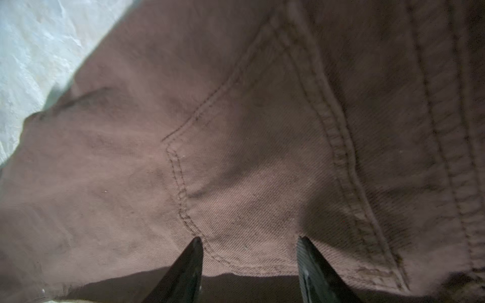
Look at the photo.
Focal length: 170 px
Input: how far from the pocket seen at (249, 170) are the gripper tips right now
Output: roughly 3.9 centimetres
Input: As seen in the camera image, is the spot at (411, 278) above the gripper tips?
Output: no
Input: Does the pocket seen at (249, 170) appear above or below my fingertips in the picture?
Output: above
